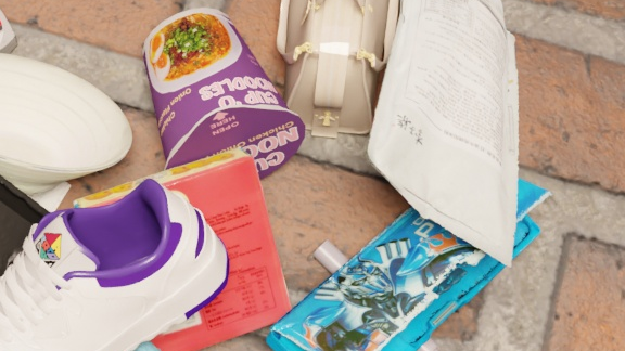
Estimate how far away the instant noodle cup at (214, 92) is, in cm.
82.5
